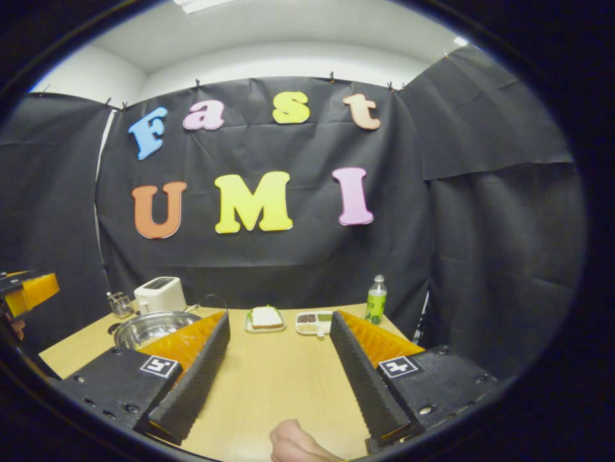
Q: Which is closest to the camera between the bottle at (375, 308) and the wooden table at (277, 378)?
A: the wooden table
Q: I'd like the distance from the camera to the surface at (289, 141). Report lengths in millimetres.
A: 952mm
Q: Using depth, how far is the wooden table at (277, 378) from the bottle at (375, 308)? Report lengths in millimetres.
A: 388mm
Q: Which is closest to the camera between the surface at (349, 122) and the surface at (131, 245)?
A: the surface at (131, 245)
